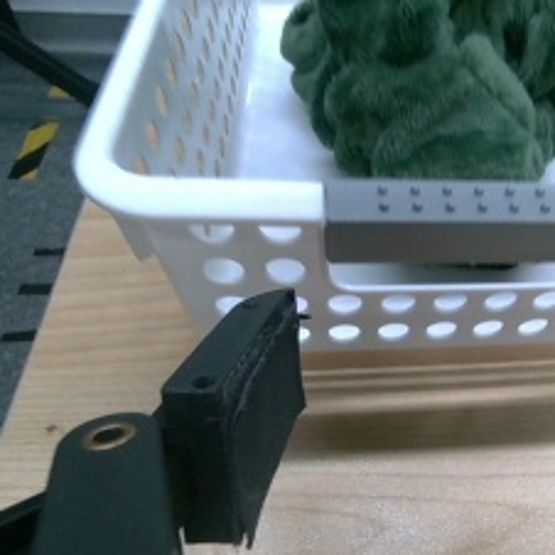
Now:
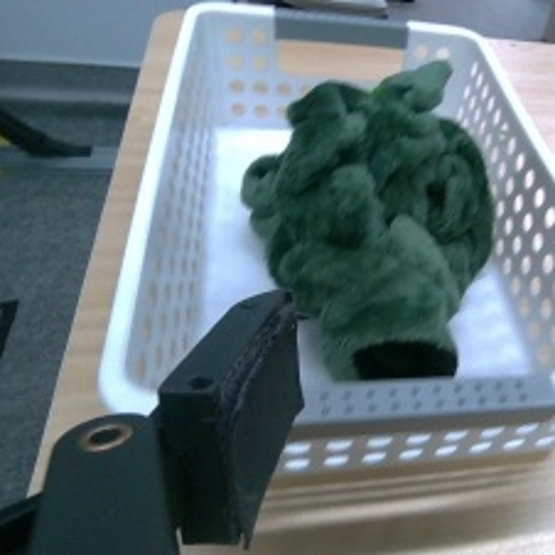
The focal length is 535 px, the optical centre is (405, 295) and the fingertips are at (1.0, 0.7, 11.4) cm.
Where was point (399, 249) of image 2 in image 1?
[475, 64]
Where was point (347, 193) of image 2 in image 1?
out of view
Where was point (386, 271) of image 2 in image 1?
[460, 88]
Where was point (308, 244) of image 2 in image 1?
[359, 64]
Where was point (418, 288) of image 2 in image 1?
[498, 124]
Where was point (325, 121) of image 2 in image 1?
out of view
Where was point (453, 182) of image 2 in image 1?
[536, 22]
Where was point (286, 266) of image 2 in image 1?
[332, 96]
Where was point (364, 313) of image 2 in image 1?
[431, 144]
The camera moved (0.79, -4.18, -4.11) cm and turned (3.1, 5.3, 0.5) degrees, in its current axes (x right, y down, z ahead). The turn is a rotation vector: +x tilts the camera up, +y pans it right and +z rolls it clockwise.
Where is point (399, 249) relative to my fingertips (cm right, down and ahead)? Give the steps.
Match in image 1: (475, 64)
Lens distortion: small
Corrected for the turn = (475, 64) rotated by (-3.1, -5.3, -0.5) degrees = (422, 99)
Disparity in y = 99 - 249 = -150 px
Pixels from centre = 99 - 295 = -196 px
Depth = (focal length * move down - pixels from centre * move ahead) / disparity = (535 * (-4.18) - (-196) * (-4.11)) / (-150) = (-2236.3 - 805.56) / (-150) = -3041.86 / (-150) = 20.3 cm
Right of the camera = (x - centre x) * depth / focal length = (399 - 405) * 20.3 / 535 = -0.2 cm
Down from the camera = (y - centre y) * depth / focal length = (249 - 295) * 20.3 / 535 = -1.7 cm
Offset = (right, down, depth) - fingertips = (-0.2, -1.7, 20.3) - (1.0, 0.7, 11.4) = (-1.2, -2.4, 8.9) cm
Between the fingers? no
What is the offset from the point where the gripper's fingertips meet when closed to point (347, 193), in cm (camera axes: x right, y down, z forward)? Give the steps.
Match in image 1: out of view, so can't triangulate
Depth by eye ~ 19.8 cm
Right of the camera = (x - centre x) * depth / focal length = (347 - 405) * 19.8 / 535 = -2.1 cm
Down from the camera = (y - centre y) * depth / focal length = (193 - 295) * 19.8 / 535 = -3.8 cm
Offset = (right, down, depth) - fingertips = (-2.1, -3.8, 19.8) - (1.0, 0.7, 11.4) = (-3.1, -4.5, 8.4) cm
Between the fingers? no
